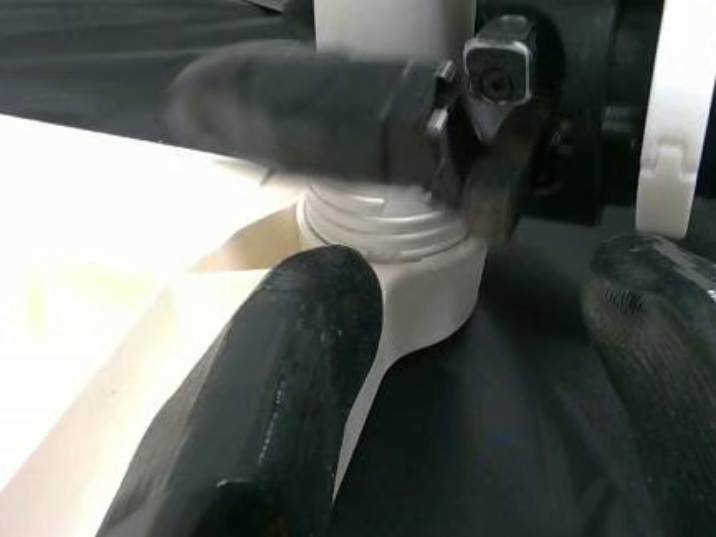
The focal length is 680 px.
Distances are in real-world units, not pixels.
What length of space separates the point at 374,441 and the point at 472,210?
0.073m

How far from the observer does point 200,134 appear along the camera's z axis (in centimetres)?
13.1

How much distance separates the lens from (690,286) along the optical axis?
0.069 metres

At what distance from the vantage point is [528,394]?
0.174 meters

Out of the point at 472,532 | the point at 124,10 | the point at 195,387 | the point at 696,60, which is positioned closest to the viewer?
the point at 195,387

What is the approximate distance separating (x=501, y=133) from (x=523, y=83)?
1.1 cm

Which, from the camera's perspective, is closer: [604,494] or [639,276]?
[639,276]

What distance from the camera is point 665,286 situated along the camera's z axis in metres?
0.072

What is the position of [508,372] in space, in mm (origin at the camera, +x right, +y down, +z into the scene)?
(41, 28, 180)

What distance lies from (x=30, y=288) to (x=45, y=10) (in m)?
0.237

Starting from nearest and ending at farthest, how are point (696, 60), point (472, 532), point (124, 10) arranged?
point (696, 60)
point (472, 532)
point (124, 10)

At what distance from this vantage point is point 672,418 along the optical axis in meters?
0.069

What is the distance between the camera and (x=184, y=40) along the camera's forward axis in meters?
0.305

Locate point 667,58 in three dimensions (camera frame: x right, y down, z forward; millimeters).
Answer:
(47, -32, 96)

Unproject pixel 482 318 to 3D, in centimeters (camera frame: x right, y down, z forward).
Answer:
(3.6, 1.4, 19.4)

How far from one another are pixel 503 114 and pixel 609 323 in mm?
44

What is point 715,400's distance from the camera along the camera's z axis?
6.1 cm

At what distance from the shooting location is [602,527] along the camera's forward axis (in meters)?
0.147

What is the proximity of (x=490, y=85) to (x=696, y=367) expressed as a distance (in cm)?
6.2

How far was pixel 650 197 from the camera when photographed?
10.7 cm

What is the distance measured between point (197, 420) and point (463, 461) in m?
0.112
